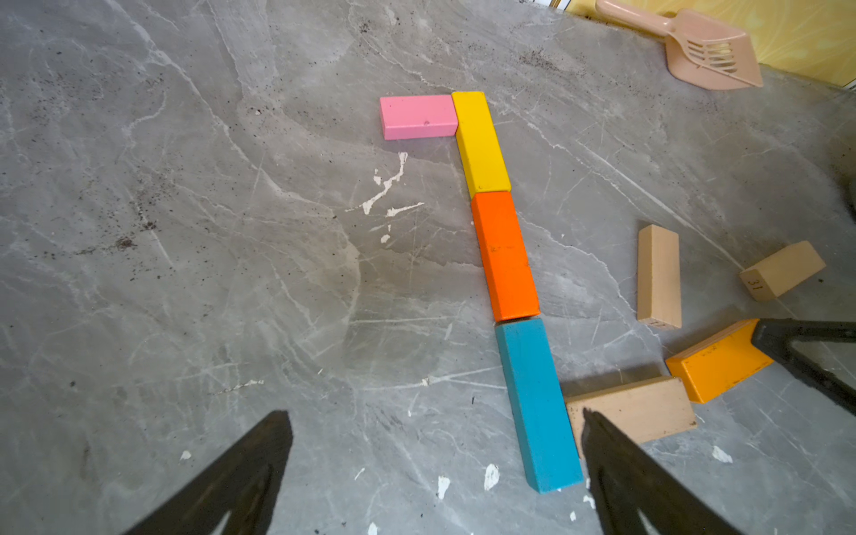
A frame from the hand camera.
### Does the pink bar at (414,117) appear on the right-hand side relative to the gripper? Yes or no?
no

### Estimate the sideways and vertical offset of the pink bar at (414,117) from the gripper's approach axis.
1.2 centimetres left; 7.5 centimetres up

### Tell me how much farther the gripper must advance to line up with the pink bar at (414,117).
19.6 centimetres

